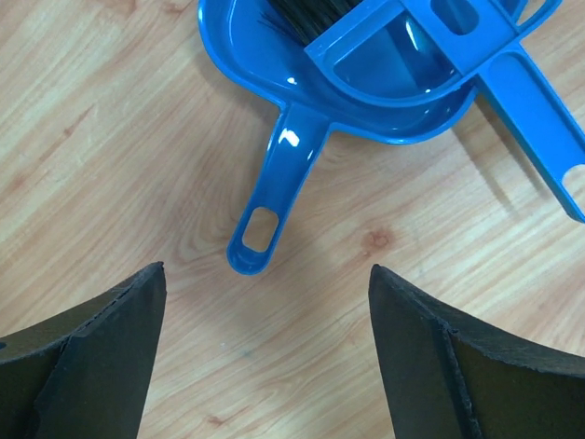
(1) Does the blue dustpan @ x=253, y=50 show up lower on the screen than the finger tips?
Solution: no
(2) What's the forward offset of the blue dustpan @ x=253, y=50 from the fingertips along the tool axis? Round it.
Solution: 9 cm
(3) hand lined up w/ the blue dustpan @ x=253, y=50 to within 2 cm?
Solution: no
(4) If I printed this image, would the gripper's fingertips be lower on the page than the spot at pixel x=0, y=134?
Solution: yes
